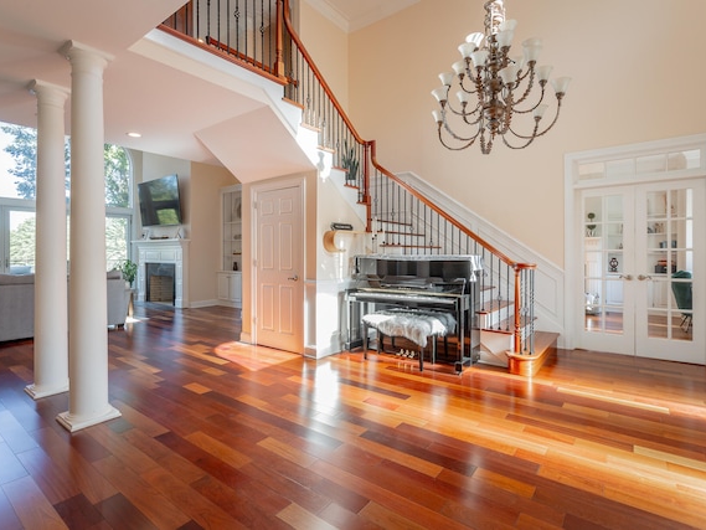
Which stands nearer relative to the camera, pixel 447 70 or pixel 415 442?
pixel 415 442

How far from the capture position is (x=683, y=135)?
435 centimetres

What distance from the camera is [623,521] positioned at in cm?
180

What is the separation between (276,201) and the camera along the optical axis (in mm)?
4913

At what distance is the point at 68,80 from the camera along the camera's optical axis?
3112 millimetres

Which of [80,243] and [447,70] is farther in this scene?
[447,70]

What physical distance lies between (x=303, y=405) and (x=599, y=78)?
5040 mm

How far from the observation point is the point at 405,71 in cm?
620

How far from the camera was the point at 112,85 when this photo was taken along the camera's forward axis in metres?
3.24

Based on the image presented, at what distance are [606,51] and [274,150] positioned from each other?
4124 mm

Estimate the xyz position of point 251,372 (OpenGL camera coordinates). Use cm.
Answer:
(-104, -110, -392)

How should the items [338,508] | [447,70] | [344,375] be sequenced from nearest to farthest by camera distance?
1. [338,508]
2. [344,375]
3. [447,70]

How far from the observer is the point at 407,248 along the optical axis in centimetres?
552

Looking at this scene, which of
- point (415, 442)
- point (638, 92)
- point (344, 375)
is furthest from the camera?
point (638, 92)

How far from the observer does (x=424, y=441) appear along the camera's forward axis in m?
2.53

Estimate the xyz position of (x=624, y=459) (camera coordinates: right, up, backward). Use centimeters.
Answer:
(160, -115, -234)

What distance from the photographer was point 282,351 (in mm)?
4798

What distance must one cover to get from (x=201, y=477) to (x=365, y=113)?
19.8 ft

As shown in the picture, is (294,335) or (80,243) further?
(294,335)

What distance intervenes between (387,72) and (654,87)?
362cm

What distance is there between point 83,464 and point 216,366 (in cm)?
193

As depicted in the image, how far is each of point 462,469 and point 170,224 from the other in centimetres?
840

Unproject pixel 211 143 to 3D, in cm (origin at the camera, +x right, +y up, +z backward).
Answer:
(-169, 145, -458)
